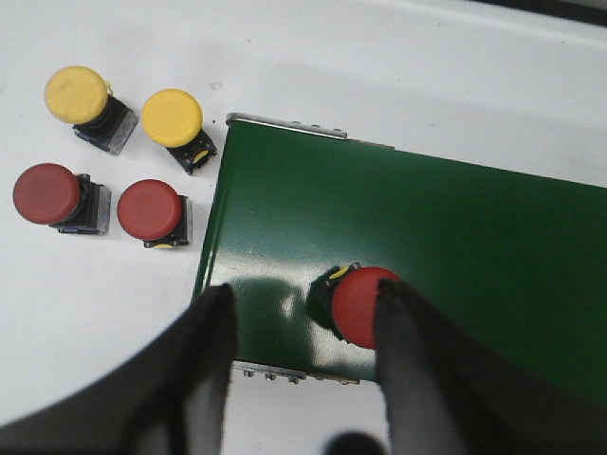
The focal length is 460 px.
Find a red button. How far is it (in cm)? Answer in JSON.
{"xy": [150, 209], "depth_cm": 28.5}
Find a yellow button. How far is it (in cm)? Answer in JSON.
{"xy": [172, 114], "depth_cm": 29.5}
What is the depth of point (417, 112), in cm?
38.7
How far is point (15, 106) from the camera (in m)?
0.366
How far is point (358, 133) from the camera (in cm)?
38.1
